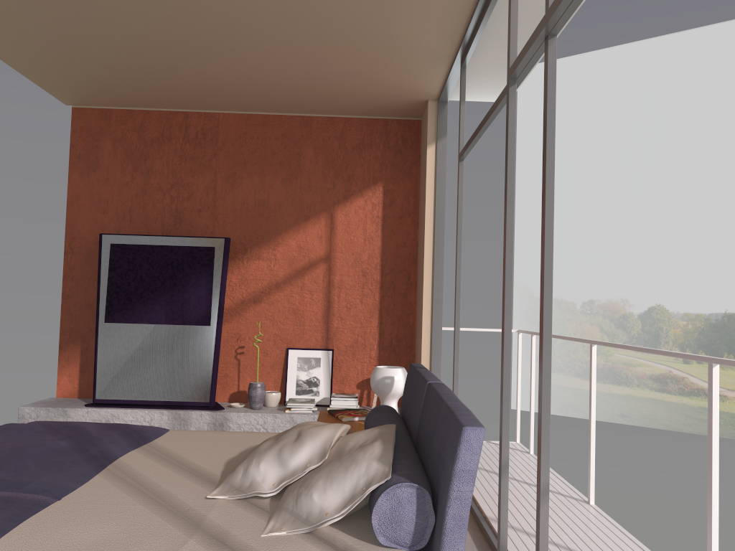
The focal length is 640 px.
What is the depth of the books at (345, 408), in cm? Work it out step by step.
Edge pixels: (327, 408), (359, 406)
Real size ≈ 29.0 cm
Size in pixels = √((359 − 327)² + (408 − 406)²) = 32 px
Distance = focal length × real size / size in pixels = 640 × 29.0 / 32 = 580.0 cm
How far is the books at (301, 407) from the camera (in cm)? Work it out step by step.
Edge pixels: (286, 406), (317, 409)
Real size ≈ 28.5 cm
Size in pixels = √((317 − 286)² + (409 − 406)²) = 31 px
Distance = focal length × real size / size in pixels = 640 × 28.5 / 31 = 588.4 cm
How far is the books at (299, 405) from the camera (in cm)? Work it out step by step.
Edge pixels: (286, 404), (315, 404)
Real size ≈ 26.7 cm
Size in pixels = 315 − 286 = 29 px
Distance = focal length × real size / size in pixels = 640 × 26.7 / 29 = 589.2 cm
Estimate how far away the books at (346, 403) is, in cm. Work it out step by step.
Edge pixels: (330, 402), (358, 403)
Real size ≈ 25.2 cm
Size in pixels = √((358 − 330)² + (403 − 402)²) = 28 px
Distance = focal length × real size / size in pixels = 640 × 25.2 / 28 = 576.0 cm
